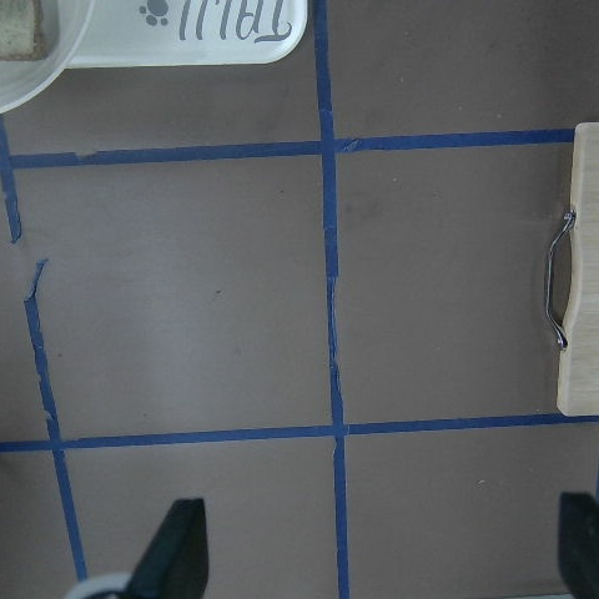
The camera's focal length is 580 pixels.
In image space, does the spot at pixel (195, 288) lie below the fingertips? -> no
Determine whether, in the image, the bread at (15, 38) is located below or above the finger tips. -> above
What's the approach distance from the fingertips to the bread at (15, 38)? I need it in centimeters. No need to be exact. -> 22
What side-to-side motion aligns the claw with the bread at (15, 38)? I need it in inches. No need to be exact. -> 8 left
